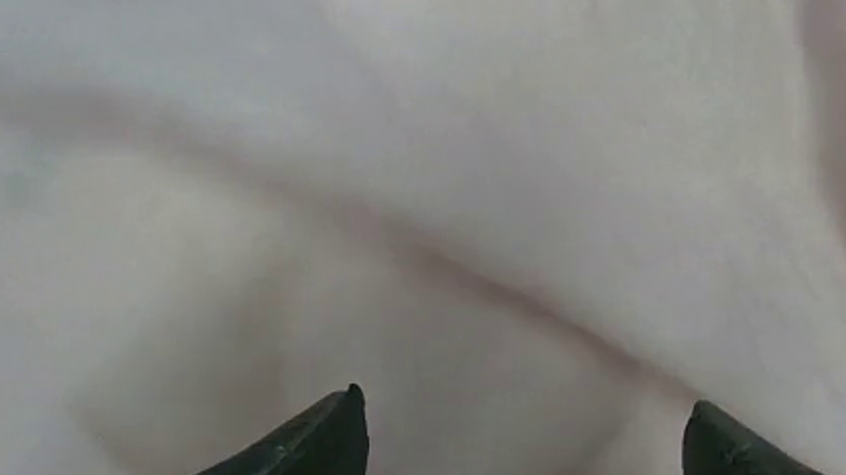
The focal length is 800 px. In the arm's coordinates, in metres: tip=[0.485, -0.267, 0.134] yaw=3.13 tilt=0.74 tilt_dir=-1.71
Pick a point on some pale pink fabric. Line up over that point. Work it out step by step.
Pale pink fabric: pixel (404, 124)
Where the gripper would land: (510, 388)
Offset right in the picture ≈ -0.021 m
Offset up in the picture ≈ 0.054 m
Picture right, in the arm's axes = (cos(yaw), sin(yaw)) = (cos(3.13), sin(3.13)) = (-1.000, 0.012)
Picture up, in the arm's axes = (-sin(yaw), cos(yaw)) = (-0.012, -1.000)
Move = offset right * picture right + offset up * picture up = -0.021 * (-1.000, 0.012) + 0.054 * (-0.012, -1.000) = (0.020, -0.054) m
Target = tip + move = (0.485, -0.267) + (0.020, -0.054) = (0.505, -0.321) m
Distance to move = sqrt(0.020^2 + (-0.054)^2) = 0.058 m
Lined up to begin with (within 0.02 m)? 0.058 >= 0.02, so no
